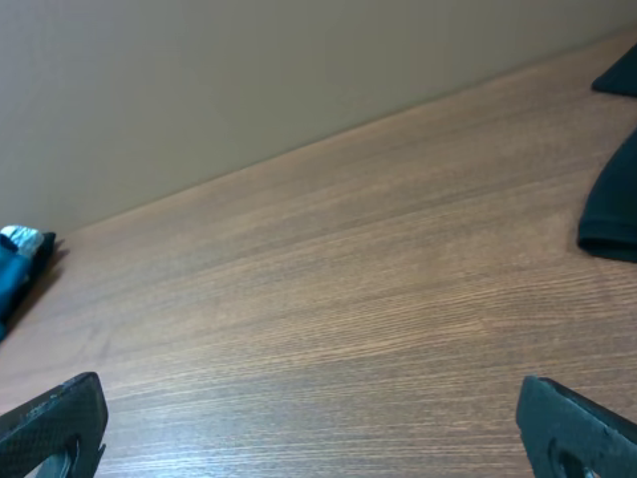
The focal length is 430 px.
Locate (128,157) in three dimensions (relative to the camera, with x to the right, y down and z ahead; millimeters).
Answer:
(-294, -126, 664)

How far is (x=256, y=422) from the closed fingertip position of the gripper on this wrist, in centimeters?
22.2

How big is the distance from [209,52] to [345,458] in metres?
0.496

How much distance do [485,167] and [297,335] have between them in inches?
9.24

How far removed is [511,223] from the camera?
336 mm

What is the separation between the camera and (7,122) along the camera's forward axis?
638mm

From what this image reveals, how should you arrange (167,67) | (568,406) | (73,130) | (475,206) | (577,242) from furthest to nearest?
(73,130)
(167,67)
(475,206)
(577,242)
(568,406)

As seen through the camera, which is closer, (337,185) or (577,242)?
(577,242)

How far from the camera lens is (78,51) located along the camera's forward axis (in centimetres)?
55.7

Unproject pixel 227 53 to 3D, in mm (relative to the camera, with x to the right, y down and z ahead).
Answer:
(-116, -236, 546)

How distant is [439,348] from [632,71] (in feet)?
1.139

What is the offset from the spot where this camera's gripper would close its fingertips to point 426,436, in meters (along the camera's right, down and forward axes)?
(0.060, 0.075, 0.144)

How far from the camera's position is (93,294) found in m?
0.548

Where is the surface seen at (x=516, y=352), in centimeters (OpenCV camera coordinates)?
(11.8, 6.7, 25.4)

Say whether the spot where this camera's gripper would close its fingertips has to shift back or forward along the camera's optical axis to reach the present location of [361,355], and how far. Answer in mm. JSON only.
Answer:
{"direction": "forward", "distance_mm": 204}

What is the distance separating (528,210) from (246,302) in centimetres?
25.5

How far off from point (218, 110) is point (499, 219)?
417 millimetres

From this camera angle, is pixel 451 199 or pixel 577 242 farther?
pixel 451 199

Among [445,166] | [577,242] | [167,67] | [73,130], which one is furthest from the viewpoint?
[73,130]

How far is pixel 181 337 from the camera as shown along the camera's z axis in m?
0.400

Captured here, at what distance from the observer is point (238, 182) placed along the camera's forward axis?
2.048 ft

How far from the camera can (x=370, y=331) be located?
31.3 centimetres

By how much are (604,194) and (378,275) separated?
0.570 ft

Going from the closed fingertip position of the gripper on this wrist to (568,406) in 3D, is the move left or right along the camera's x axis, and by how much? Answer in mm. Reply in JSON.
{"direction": "right", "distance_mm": 45}

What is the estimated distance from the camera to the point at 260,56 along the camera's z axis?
1.786ft

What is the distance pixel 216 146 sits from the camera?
2.098ft

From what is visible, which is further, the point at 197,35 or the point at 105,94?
the point at 105,94
